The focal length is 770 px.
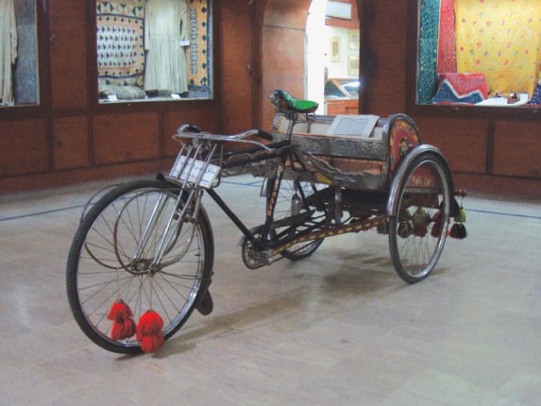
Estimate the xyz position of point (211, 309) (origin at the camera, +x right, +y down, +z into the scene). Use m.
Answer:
(-0.25, 0.44, 3.21)

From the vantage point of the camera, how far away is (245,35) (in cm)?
821

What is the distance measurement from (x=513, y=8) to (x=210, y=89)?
10.8ft

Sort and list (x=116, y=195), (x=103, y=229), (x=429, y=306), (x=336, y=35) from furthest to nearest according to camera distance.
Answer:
(x=336, y=35) → (x=103, y=229) → (x=429, y=306) → (x=116, y=195)

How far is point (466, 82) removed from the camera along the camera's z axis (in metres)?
7.01

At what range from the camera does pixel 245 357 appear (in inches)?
117

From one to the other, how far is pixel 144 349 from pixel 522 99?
4856 mm

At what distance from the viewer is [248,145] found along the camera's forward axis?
26.2 feet

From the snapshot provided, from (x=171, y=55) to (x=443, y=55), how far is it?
2.87 meters

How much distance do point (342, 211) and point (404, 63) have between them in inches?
138

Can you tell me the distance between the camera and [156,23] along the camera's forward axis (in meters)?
7.96

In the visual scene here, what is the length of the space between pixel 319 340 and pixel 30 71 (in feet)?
14.9

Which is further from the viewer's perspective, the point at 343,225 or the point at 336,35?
the point at 336,35

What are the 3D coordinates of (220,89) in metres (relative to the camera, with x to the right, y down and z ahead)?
(-0.56, -1.26, 8.51)

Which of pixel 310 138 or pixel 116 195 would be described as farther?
pixel 310 138

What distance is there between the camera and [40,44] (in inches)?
263

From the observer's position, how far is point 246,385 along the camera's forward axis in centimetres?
270

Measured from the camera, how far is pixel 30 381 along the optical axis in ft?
8.92

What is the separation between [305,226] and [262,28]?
4.52 meters

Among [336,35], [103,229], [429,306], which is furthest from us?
[336,35]

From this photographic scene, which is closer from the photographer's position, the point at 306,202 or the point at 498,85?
the point at 306,202

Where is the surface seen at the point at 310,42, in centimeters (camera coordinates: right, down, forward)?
(46, -186, 889)

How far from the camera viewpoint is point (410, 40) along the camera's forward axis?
706cm
